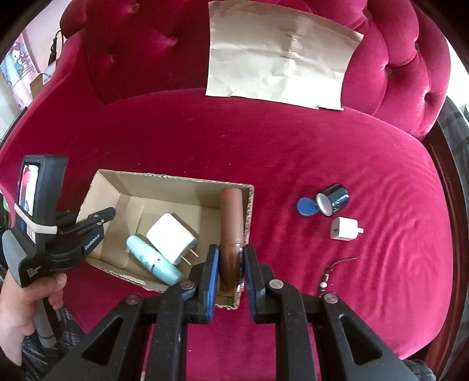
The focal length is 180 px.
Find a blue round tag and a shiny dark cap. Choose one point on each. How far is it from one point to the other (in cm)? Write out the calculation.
Blue round tag: pixel (305, 207), depth ≈ 23.3 cm
Shiny dark cap: pixel (333, 199), depth ≈ 20.4 cm
Offset in the image plane ≈ 3.0 cm
Depth offset = 23.3 - 20.4 = 2.9 cm
Total distance = √(offset in the image plane² + depth offset²) = √(3.0² + 2.9²) = 4.2 cm
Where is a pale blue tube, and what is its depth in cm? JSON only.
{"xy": [152, 259], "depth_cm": 18.8}
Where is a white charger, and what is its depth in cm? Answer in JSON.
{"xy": [171, 236], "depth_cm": 19.9}
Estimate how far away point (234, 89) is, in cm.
33.2
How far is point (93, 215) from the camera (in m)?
0.184
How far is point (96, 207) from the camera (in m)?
0.200
